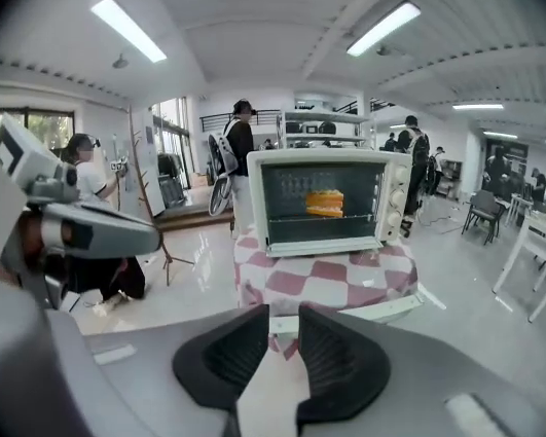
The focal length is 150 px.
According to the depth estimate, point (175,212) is 310 centimeters from the camera.
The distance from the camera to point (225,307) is 110 centimeters.
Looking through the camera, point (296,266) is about 37 centimeters away.
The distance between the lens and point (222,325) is 6 centimeters.
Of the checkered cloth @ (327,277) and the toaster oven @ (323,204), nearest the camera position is the checkered cloth.
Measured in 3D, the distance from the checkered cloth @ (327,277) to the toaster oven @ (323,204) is 20 centimeters.
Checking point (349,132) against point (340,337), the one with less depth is point (340,337).
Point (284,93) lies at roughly 444 centimeters from the camera.
